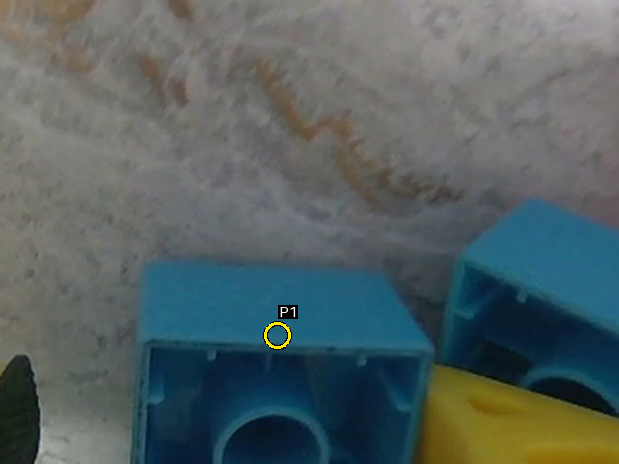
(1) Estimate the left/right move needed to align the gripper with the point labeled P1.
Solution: It comes to 0.7 centimeters right.
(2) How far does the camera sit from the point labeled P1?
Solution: That's 8.1 centimeters.
